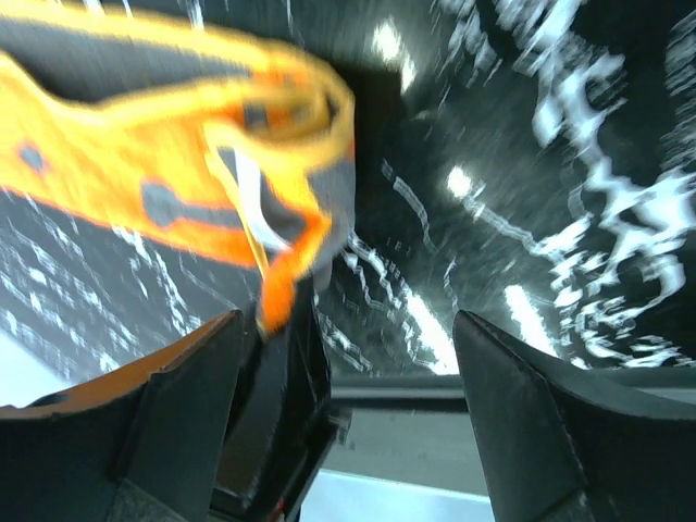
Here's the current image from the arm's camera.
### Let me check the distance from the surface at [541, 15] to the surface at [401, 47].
Around 48 mm.

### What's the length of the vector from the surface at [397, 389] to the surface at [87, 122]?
Around 261 mm.

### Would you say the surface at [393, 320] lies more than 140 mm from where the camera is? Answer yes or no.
Yes.

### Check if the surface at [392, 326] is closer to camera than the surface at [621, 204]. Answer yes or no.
No.

